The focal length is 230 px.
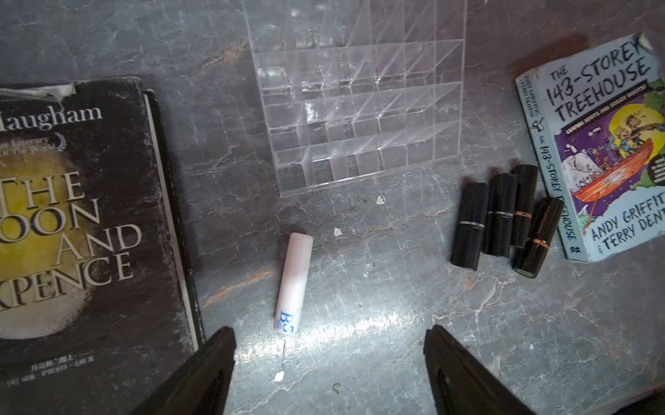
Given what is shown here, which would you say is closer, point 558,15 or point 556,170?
point 556,170

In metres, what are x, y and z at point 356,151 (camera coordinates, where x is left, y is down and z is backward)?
(-0.023, -0.045, -0.208)

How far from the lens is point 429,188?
224mm

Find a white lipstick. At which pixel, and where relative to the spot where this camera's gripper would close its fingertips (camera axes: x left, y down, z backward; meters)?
(293,284), offset (0.027, 0.004, -0.079)

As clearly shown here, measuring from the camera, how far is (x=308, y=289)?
19.3cm

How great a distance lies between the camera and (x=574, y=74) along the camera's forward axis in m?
0.238

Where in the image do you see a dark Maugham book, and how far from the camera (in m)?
(71, 215), 0.143 m

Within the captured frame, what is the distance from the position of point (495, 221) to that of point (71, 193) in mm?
328

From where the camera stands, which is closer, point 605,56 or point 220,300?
point 220,300

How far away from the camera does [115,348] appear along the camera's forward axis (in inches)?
5.66

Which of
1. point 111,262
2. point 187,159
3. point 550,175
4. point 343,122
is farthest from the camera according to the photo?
point 550,175

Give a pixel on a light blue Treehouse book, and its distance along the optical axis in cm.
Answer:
(605, 144), 24.2 cm

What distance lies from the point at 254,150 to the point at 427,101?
6.70 inches

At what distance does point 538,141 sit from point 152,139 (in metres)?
0.353

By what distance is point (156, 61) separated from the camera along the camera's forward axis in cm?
17.6

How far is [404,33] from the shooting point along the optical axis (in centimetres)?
22.6

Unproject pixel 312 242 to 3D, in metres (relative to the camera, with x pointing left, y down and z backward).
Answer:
(0.014, 0.026, -0.182)

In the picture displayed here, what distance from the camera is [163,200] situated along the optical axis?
0.508ft

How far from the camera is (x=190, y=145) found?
178 millimetres

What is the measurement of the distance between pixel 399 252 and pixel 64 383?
0.787 ft
